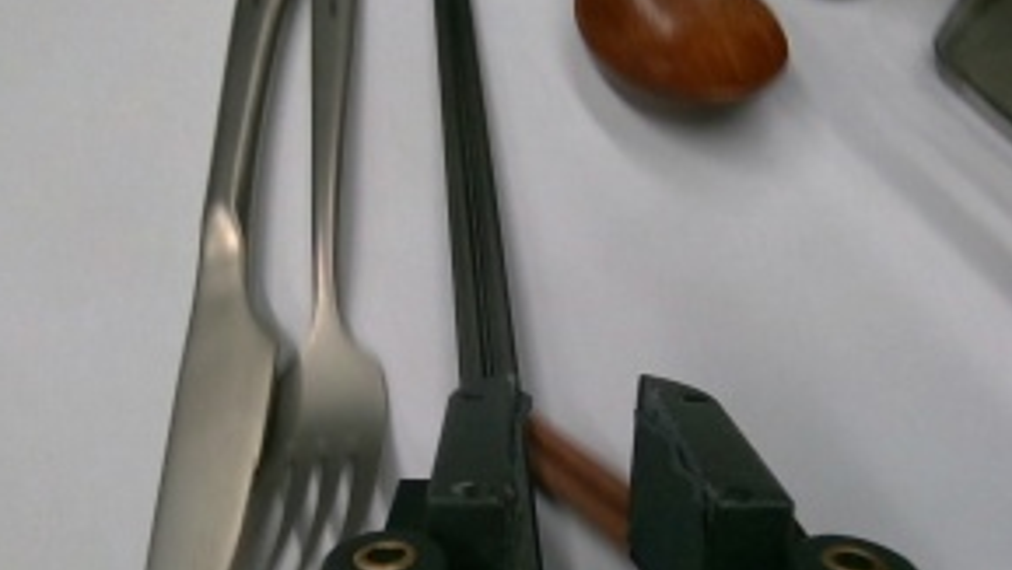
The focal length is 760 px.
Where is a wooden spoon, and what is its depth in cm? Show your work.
Pixel: (684, 33)
Edges: (583, 33), (782, 33)
Size in the image = 782 − 583 = 199 px
Physical size ≈ 4.4 cm
Distance = focal length × physical size ÷ size in the image = 760 × 4.4 ÷ 199 = 16.8 cm
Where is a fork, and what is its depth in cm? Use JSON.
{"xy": [327, 442], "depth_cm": 14.3}
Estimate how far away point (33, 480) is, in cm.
14.6
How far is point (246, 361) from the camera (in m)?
0.15
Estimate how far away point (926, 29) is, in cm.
18.5
